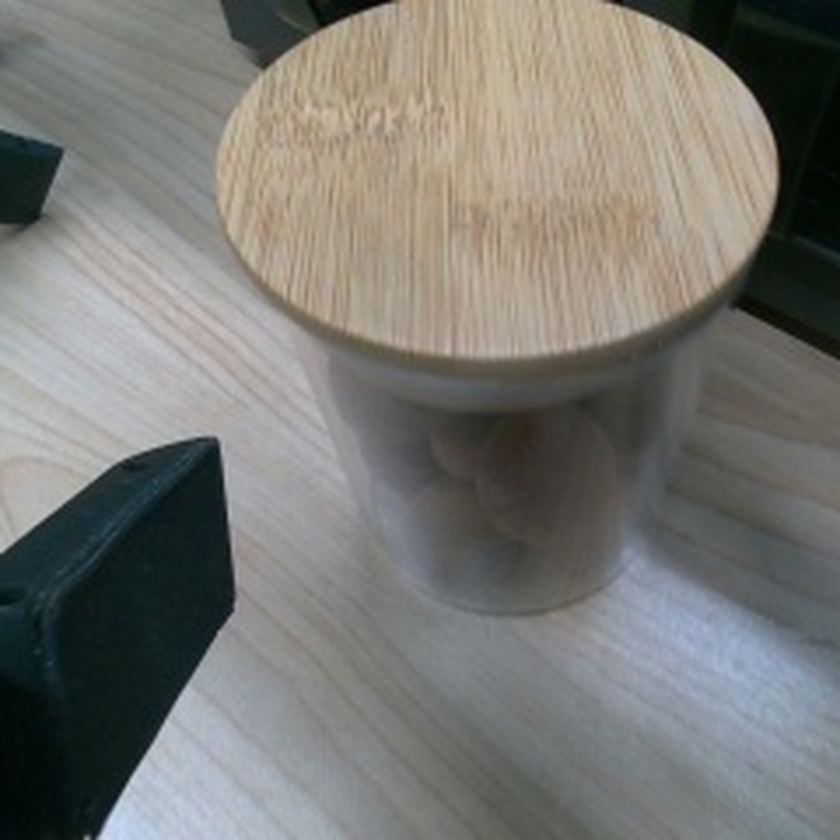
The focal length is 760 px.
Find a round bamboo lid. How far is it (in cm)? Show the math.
Position in the image: (498, 173)
Endpoints: (218, 187), (775, 187)
Apparent span = 775 − 218 = 557 px
Actual span ≈ 6.3 cm
Distance = focal length × actual span / apparent span = 760 × 6.3 / 557 = 8.6 cm
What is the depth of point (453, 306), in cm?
7.6
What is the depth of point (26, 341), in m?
0.187
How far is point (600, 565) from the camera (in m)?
0.133
